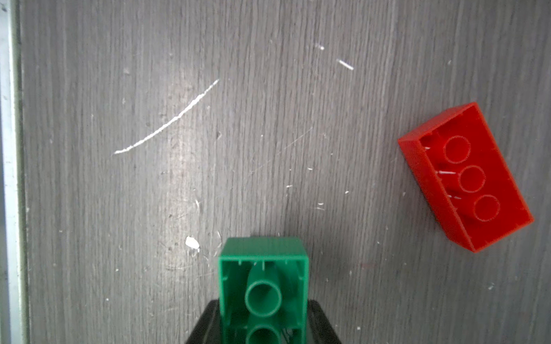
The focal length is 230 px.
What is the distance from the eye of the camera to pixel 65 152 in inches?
5.78

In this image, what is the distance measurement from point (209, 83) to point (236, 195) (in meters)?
0.065

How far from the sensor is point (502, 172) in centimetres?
11.9

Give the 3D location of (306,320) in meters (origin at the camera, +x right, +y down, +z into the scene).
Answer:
(0.011, 0.050, 0.083)

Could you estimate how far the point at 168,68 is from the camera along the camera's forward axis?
0.141 metres

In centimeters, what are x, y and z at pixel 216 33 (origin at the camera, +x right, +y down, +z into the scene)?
(-3.5, -7.6, 13.9)

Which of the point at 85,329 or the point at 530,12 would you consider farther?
the point at 85,329

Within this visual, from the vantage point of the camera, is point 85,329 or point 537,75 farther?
point 85,329

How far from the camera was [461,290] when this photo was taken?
0.477ft

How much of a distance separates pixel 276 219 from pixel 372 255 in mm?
64

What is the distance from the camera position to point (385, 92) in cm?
13.8

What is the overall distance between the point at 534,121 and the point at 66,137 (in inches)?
11.11

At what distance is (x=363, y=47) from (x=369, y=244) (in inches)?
4.31

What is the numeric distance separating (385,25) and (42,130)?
0.219m

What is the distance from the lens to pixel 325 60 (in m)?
0.138

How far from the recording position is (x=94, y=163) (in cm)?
14.7

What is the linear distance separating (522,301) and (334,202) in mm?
128

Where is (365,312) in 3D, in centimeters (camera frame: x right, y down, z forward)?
(5.8, 8.4, 14.8)

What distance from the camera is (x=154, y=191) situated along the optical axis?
0.481 feet

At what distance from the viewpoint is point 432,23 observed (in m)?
0.135

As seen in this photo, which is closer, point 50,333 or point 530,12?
point 530,12
